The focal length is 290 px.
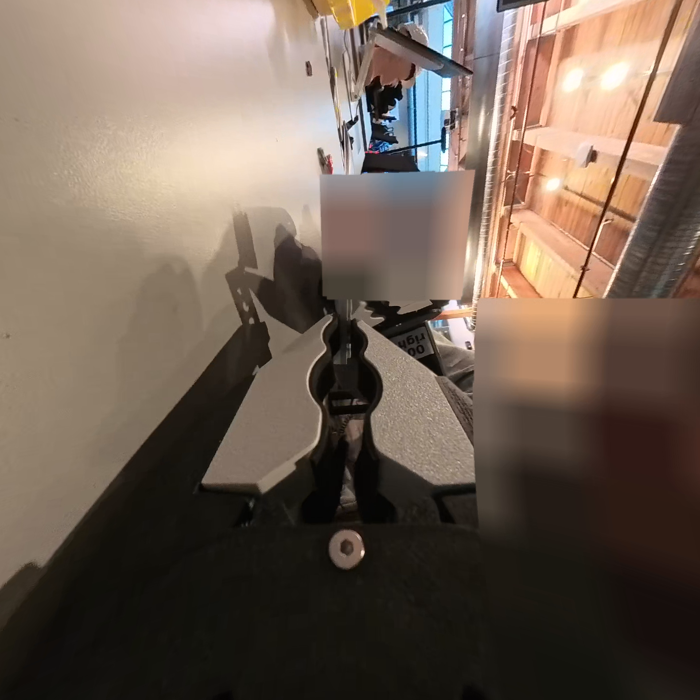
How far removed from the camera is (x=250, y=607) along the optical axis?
44 mm

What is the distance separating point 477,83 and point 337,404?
21.467 feet

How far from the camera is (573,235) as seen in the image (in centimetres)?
431.1

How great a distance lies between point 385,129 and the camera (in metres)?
4.226

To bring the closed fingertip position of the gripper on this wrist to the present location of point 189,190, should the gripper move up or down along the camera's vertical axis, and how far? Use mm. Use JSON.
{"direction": "up", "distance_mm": 40}

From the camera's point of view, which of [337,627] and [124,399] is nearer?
[337,627]

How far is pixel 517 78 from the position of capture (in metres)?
4.495

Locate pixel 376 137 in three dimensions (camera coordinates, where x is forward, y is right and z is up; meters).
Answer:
(3.914, 0.352, 2.825)

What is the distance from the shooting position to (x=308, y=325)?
0.227 metres

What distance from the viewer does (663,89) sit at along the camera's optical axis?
8.845 ft

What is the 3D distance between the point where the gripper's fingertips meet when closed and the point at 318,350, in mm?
50

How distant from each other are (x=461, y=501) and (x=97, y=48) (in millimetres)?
136

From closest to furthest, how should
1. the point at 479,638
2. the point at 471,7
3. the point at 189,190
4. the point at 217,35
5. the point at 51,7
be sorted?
the point at 479,638
the point at 51,7
the point at 189,190
the point at 217,35
the point at 471,7

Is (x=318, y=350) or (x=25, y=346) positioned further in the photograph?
(x=318, y=350)

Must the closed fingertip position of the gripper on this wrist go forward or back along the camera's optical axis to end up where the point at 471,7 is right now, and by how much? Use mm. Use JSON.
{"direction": "forward", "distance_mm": 4528}

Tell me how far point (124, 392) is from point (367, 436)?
60mm

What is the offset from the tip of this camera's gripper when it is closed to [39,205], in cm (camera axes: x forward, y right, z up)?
(-9.6, -6.0, 1.3)

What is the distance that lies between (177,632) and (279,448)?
3.5 cm

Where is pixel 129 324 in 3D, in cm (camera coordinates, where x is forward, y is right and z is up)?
(7.3, -5.5, 0.6)

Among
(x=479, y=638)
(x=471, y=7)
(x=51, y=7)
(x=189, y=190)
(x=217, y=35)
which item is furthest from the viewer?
(x=471, y=7)

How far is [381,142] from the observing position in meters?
4.465

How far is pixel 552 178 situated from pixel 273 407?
20.035ft

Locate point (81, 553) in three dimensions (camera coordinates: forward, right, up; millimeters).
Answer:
(58, -53, -40)

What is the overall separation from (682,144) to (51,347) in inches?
120.91

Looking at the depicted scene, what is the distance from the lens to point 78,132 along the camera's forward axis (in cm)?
6.5

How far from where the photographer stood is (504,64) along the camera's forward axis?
4.338 m

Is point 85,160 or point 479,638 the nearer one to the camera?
point 479,638
